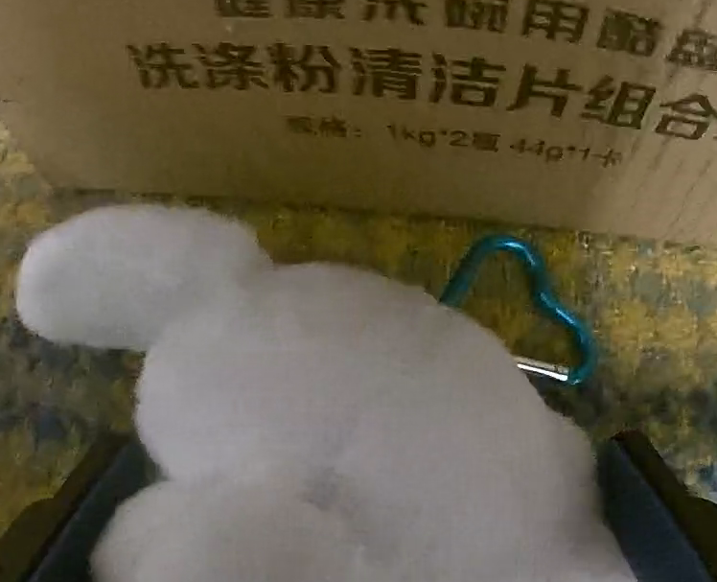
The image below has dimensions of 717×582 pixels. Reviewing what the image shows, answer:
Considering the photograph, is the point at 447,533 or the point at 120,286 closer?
the point at 447,533

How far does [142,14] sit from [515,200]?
93 millimetres

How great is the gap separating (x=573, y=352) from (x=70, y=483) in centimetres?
11.4

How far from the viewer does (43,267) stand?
111mm

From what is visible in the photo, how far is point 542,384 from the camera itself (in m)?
0.14

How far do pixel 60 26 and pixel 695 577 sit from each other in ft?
0.48

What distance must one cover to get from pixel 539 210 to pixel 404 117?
0.04m

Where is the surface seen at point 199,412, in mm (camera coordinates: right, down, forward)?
(-26, 20, 93)

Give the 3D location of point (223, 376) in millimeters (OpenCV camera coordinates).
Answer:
(-22, 14, 95)

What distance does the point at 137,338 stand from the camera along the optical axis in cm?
11.3

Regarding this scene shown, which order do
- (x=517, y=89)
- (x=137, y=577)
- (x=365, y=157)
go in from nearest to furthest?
1. (x=137, y=577)
2. (x=517, y=89)
3. (x=365, y=157)

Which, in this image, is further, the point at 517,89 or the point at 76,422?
the point at 76,422

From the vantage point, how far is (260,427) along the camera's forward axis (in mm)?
90

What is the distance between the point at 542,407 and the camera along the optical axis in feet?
0.33

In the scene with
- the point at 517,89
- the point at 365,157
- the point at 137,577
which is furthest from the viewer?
the point at 365,157

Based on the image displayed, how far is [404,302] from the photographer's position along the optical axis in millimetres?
102

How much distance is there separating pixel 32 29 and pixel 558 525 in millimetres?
139

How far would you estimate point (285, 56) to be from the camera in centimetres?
10.4

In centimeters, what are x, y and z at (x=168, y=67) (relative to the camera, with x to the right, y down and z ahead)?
(-3.9, -4.5, 11.0)

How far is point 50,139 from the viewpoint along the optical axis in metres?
0.14

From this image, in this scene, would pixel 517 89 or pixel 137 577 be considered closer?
pixel 137 577

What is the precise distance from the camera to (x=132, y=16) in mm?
98

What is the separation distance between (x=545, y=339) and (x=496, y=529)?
0.214ft
